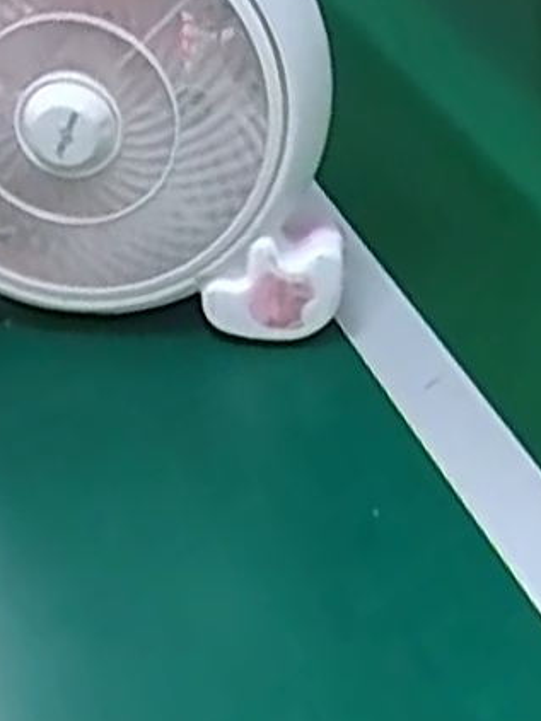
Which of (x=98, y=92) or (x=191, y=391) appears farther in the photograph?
(x=191, y=391)

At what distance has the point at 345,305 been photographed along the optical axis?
1.949 ft

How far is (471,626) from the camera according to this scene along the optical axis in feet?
1.597

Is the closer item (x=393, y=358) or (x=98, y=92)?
(x=98, y=92)

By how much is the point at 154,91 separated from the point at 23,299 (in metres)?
0.145

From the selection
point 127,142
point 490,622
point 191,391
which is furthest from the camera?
point 191,391

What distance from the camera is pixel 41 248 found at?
0.664 m

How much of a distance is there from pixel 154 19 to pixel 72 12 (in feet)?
0.117

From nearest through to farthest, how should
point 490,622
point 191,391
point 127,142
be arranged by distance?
point 490,622 < point 127,142 < point 191,391

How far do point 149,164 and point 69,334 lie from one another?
0.371 ft

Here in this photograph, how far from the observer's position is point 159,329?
0.612 m

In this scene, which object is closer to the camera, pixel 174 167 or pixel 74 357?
pixel 174 167

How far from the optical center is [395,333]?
1.946ft

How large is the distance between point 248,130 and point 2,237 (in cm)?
19.6

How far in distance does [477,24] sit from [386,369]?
444 millimetres

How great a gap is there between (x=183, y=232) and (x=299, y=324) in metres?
0.073

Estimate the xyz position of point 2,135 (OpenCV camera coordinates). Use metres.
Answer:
(-0.126, -0.106, 0.563)

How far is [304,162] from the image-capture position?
55.8cm

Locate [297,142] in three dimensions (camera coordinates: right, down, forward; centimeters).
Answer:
(1.2, -9.8, 54.9)

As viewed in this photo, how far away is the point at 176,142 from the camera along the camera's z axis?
1.761 ft

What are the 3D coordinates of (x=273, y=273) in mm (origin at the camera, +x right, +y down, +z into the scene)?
(1, -42, 579)

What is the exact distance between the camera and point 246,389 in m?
0.592

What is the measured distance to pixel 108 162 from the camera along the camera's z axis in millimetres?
542
